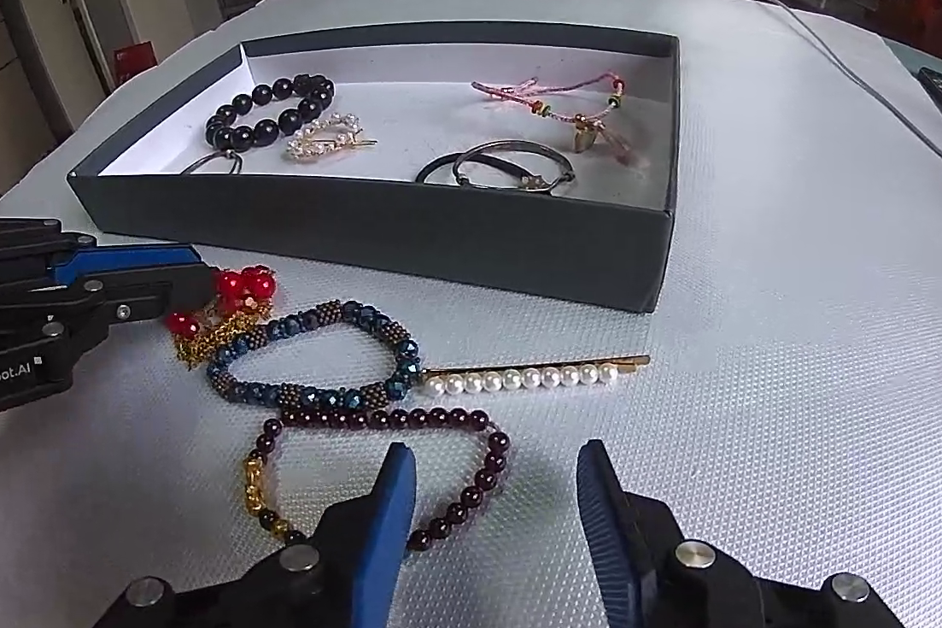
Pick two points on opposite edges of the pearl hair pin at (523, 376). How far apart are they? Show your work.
Real size ≈ 6.4 cm
Endpoints: (422, 384), (637, 369)
Apparent size = sqrt((637 - 422)^2 + (384 - 369)^2) = 216 px
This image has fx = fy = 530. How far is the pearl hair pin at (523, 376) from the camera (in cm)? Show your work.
Distance = focal length * real size / apparent size = 530 * 6.4 / 216 = 15.7 cm
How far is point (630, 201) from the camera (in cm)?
20.4
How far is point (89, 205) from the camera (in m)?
0.220
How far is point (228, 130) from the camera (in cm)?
26.4
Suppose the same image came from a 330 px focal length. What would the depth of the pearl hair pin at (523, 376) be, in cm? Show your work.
Distance = focal length * real size / apparent size = 330 * 6.4 / 216 = 9.8 cm
